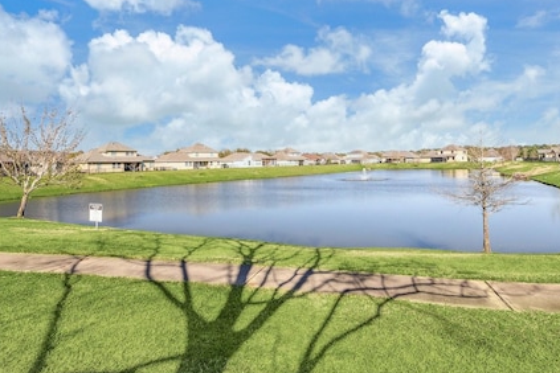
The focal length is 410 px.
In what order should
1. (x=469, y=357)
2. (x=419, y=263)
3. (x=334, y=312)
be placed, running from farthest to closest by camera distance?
(x=419, y=263) → (x=334, y=312) → (x=469, y=357)

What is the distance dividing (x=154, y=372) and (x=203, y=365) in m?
0.62

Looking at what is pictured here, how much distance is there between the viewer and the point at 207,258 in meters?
11.5

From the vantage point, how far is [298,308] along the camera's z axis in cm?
753

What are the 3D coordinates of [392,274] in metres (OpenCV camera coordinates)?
(2.67, 2.07, 9.87)

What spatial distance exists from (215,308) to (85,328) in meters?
2.08

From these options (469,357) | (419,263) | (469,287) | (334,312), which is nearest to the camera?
(469,357)

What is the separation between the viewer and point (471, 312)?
7.13 meters

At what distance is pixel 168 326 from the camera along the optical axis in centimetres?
690

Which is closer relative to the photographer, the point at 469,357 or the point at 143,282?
the point at 469,357

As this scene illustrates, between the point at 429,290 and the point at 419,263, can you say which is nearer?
the point at 429,290

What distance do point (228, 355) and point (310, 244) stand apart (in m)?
16.6

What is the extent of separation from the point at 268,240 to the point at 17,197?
41743 millimetres

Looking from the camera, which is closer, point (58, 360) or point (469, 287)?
point (58, 360)

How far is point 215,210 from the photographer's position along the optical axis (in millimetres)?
38056

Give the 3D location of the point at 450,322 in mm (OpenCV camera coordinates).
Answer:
(2765, 2180, 6773)

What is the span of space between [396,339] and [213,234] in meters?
19.9

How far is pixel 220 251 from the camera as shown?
1271 cm

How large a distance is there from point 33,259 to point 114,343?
20.3 feet

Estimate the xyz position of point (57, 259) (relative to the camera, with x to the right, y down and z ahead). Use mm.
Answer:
(-5736, 1879, 11063)

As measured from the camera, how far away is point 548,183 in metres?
64.0

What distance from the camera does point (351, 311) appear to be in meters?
7.34

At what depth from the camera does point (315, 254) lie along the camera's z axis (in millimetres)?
12709
